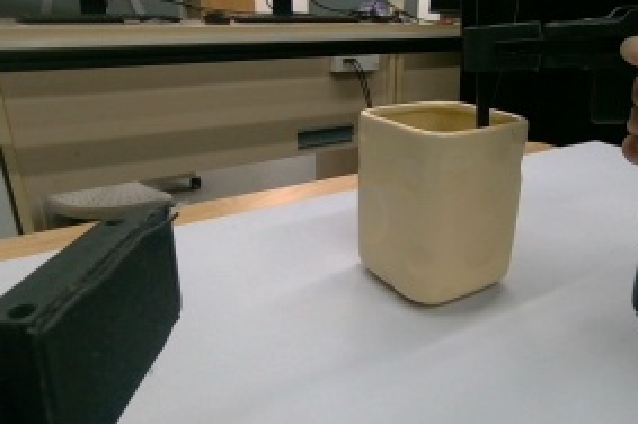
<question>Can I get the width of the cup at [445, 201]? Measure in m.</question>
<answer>Something like 0.097m.</answer>
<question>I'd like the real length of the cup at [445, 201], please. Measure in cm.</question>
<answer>I make the cup at [445, 201] about 13.6cm.</answer>
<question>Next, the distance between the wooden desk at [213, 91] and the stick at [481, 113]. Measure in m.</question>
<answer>1.240m or so.</answer>
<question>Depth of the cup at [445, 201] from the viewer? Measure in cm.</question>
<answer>I'd estimate 26.7cm.</answer>
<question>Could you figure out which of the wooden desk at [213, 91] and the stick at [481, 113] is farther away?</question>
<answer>The wooden desk, I'd say.</answer>
